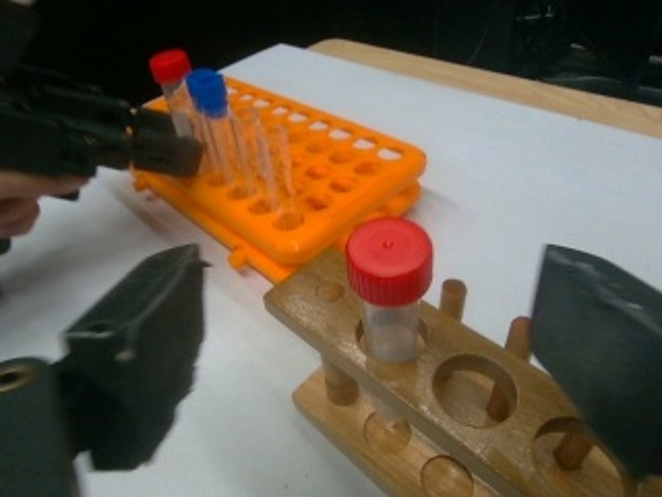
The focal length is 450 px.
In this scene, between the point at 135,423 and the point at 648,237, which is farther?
the point at 648,237

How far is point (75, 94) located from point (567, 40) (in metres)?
2.13

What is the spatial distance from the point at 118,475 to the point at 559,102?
485mm

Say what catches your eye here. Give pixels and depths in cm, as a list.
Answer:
- wooden stand (462, 394): 17.6 cm
- red cap (389, 257): 10.3 cm

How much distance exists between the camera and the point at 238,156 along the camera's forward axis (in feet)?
0.81

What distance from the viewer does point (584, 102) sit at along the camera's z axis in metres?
0.45

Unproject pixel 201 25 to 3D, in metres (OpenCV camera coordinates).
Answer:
(-0.344, -0.592, 1.184)

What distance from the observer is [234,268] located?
280 mm

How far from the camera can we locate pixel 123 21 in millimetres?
1011

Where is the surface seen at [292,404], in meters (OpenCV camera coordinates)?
(-0.019, 0.077, 0.222)

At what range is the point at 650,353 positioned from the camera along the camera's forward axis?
0.07 m

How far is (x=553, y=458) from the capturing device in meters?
0.17

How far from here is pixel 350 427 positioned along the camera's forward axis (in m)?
0.20

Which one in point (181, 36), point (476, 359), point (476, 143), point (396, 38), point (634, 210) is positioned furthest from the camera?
point (396, 38)

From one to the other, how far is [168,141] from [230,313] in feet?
0.35

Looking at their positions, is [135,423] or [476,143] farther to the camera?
[476,143]

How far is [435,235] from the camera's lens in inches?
11.92

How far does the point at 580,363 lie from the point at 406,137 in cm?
34.0
